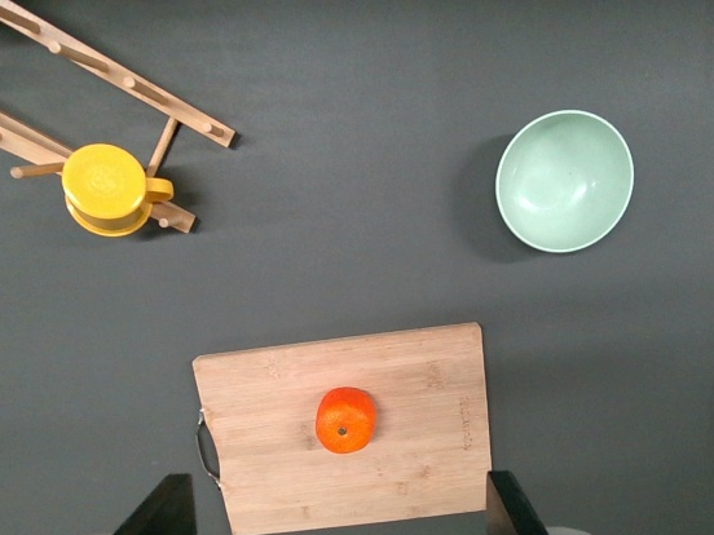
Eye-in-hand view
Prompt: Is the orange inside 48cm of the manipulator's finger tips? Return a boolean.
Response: true

